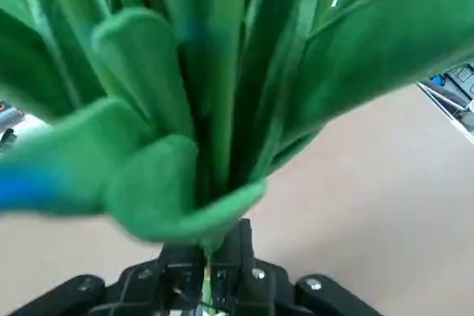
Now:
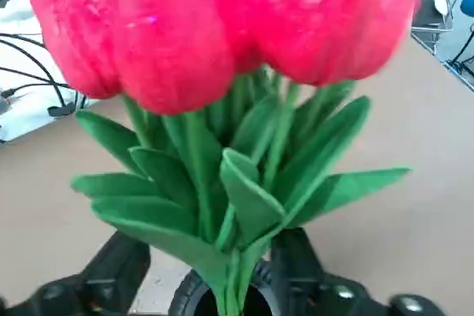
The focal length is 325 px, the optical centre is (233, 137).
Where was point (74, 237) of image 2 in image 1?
[88, 240]
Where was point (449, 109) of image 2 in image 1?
[423, 128]
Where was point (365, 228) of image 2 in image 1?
[346, 234]
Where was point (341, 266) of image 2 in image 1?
[324, 267]
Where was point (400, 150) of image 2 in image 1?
[379, 164]
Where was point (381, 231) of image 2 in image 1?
[359, 237]
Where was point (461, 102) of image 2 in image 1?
[434, 122]
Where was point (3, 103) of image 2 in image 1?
[18, 114]
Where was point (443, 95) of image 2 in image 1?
[418, 115]
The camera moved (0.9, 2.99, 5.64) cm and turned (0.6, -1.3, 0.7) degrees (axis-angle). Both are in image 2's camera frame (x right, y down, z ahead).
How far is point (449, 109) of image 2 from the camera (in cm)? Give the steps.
Match in image 1: (423, 128)
Lens distortion: small
Without the rotation = (423, 128) rotated by (-0.6, 1.3, -0.7) degrees = (433, 129)
Disparity in y = 129 - 109 = 20 px
Pixels from centre = 129 - 137 = -8 px
Depth = (focal length * move down - pixels from centre * move ahead) / disparity = (325 * 2.99 - (-8) * 5.64) / 20 = (971.75 - (-45.12)) / 20 = 1016.87 / 20 = 50.8 cm
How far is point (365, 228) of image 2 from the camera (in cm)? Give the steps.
Match in image 1: (346, 234)
Lens distortion: small
Without the rotation = (346, 234) rotated by (-0.6, 1.3, -0.7) degrees = (356, 237)
Disparity in x = 356 - 365 = -9 px, too small to triangulate
Estimated depth ≈ 42.6 cm
